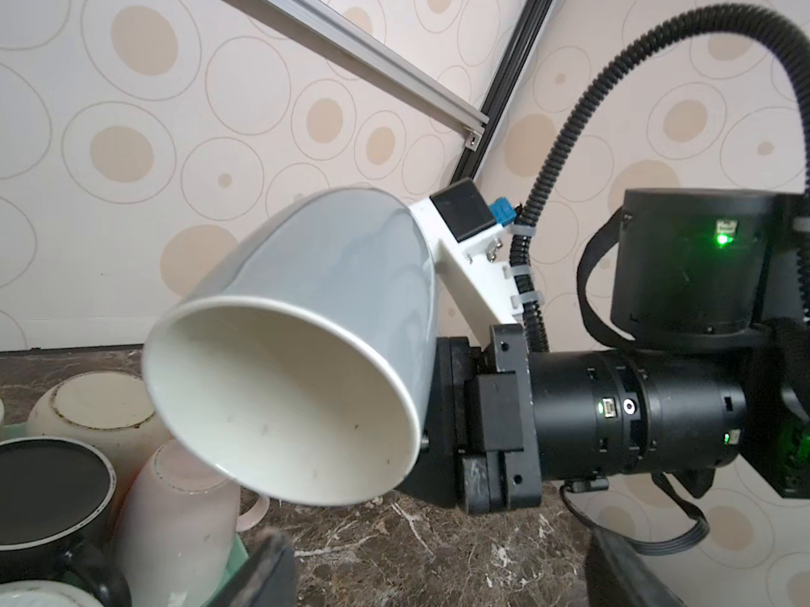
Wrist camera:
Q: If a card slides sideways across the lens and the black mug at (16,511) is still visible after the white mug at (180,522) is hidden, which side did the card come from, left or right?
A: Right
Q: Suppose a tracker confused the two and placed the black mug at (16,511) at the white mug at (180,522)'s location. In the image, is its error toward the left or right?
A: Right
